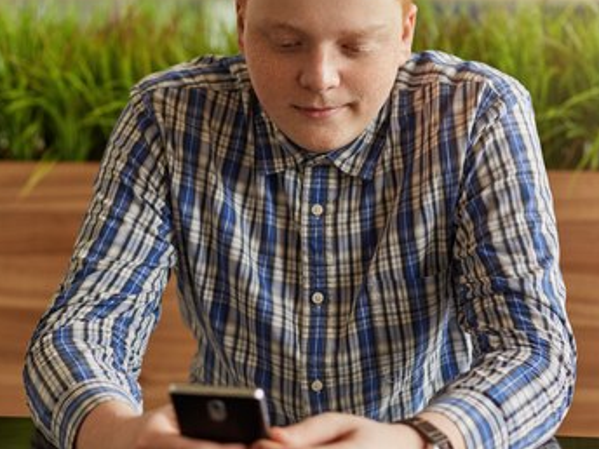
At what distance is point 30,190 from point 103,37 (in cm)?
37

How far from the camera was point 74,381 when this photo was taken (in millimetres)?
1487

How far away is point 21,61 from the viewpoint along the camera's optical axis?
2.90 meters

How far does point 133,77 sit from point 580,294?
1.00 m

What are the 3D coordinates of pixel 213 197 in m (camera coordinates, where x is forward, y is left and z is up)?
(1.74, 0.11, 0.03)

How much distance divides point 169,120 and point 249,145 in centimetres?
11

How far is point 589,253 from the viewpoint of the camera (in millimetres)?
2653

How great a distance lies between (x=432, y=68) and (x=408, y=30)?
0.16m

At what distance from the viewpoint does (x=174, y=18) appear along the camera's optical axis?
305 cm

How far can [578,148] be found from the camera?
108 inches

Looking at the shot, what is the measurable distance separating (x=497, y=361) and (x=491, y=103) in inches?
13.9

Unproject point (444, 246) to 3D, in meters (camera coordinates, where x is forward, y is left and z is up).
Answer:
(1.71, -0.18, -0.03)

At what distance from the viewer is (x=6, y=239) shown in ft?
9.42

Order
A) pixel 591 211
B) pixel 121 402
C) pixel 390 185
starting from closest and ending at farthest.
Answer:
1. pixel 121 402
2. pixel 390 185
3. pixel 591 211

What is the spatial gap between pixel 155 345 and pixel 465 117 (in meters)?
1.26

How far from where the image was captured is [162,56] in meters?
2.91

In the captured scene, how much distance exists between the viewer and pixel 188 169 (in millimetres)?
1748

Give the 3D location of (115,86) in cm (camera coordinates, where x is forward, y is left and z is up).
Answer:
(287, 38, 28)

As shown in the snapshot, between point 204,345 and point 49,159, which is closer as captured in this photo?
point 204,345

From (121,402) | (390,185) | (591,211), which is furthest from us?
(591,211)

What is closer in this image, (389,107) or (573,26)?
(389,107)

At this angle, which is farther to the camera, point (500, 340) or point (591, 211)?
point (591, 211)

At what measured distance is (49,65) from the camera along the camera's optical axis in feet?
9.39
